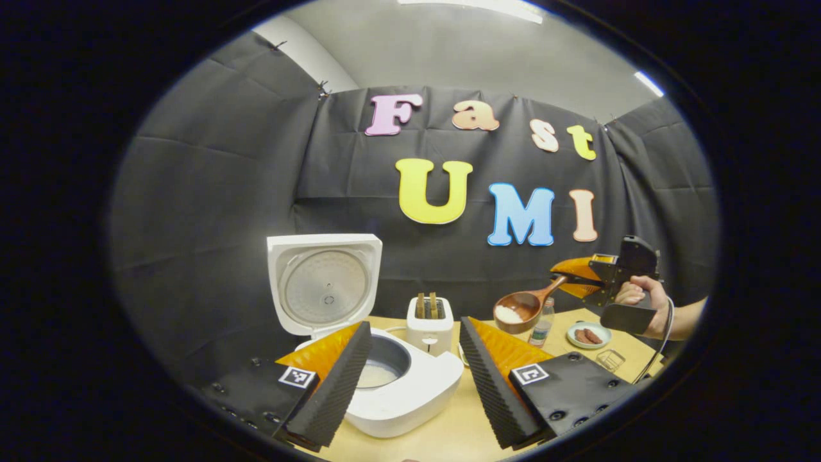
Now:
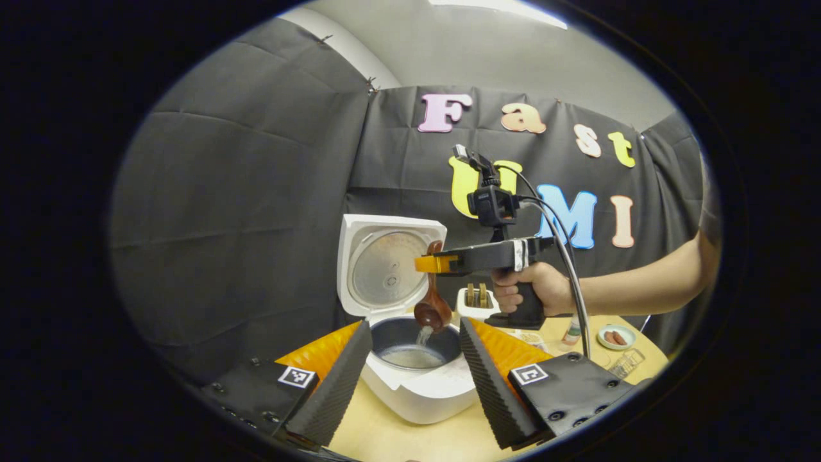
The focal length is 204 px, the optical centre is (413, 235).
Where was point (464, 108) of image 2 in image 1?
[414, 108]
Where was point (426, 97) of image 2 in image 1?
[375, 99]
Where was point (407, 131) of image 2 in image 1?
[354, 135]
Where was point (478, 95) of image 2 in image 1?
[429, 94]
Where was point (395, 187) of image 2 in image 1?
[341, 195]
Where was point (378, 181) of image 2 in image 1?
[325, 190]
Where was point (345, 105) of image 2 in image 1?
[292, 112]
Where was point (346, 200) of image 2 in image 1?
[293, 212]
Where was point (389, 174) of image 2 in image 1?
[334, 182]
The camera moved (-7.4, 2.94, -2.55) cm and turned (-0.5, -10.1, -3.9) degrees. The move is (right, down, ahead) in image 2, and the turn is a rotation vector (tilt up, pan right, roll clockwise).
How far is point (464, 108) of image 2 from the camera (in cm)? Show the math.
In image 1: (414, 108)
Lens distortion: too large to triangulate
Estimated depth ~ 92.3 cm
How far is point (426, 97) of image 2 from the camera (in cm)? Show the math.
In image 1: (375, 99)
Lens distortion: too large to triangulate
Estimated depth ~ 97.1 cm
